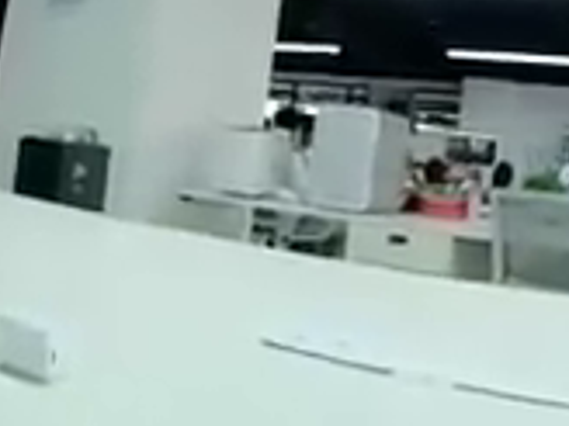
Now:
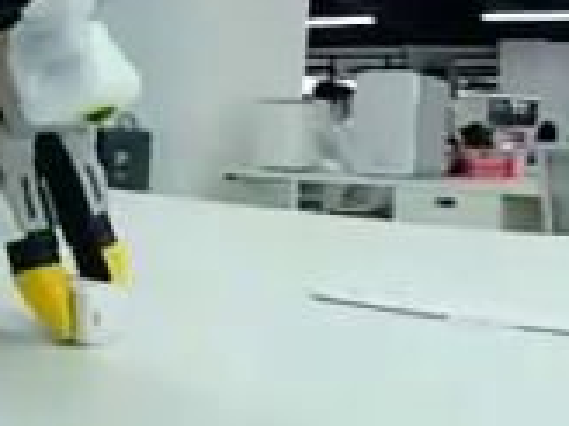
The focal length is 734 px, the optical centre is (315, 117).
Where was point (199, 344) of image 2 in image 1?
[156, 380]
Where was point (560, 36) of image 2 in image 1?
[523, 77]
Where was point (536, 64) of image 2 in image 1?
[497, 103]
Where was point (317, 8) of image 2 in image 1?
[284, 34]
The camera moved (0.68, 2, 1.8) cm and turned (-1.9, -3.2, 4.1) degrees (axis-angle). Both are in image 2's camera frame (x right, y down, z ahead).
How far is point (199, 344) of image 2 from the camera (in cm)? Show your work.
In image 1: (156, 380)
Lens distortion: too large to triangulate
Depth ≈ 44.9 cm
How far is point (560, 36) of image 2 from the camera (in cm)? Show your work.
In image 1: (523, 77)
Lens distortion: too large to triangulate
Depth ≈ 545.0 cm
